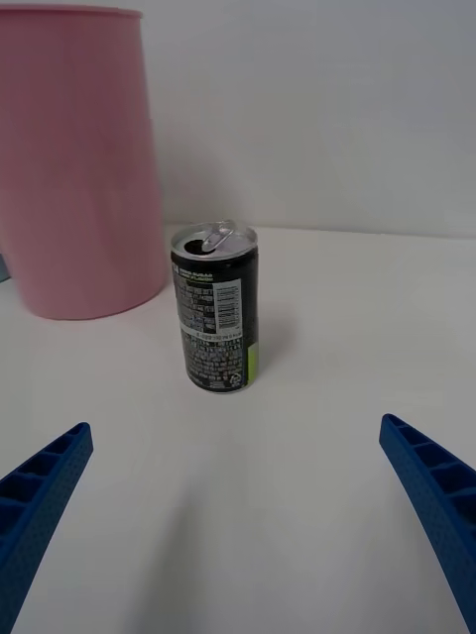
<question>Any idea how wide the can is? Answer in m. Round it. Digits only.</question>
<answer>0.05</answer>
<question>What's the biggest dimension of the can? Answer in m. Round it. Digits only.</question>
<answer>0.11</answer>
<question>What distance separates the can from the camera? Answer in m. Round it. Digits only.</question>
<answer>0.23</answer>
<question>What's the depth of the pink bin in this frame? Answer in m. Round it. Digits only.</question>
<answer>0.28</answer>
